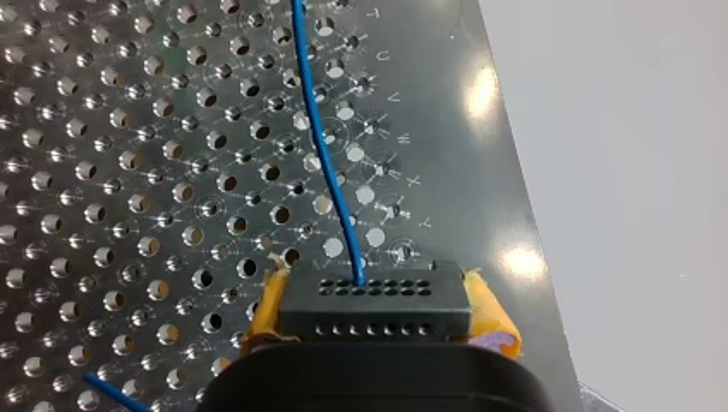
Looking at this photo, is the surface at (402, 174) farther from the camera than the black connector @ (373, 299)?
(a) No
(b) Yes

(b) Yes

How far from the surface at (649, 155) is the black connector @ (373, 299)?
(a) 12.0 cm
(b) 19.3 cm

(b) 19.3 cm

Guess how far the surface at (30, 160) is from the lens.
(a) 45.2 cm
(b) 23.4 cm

(b) 23.4 cm

